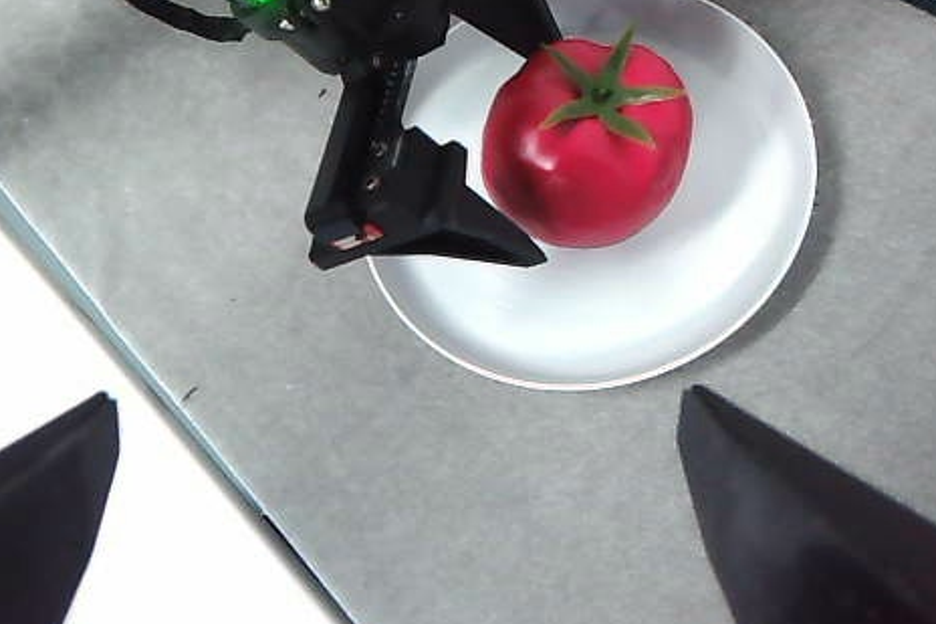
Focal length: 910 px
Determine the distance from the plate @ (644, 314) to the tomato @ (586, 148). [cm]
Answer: 8.6
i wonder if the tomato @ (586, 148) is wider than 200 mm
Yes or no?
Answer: no
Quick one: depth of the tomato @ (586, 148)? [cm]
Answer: 30.5
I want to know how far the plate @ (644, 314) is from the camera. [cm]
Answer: 35.5
